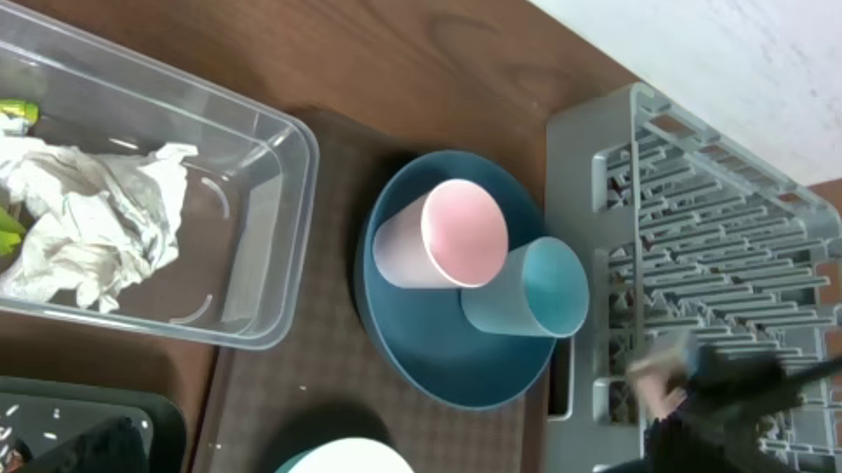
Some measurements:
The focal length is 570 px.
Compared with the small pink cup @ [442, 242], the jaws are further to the left in the image.
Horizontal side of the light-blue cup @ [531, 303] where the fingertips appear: left
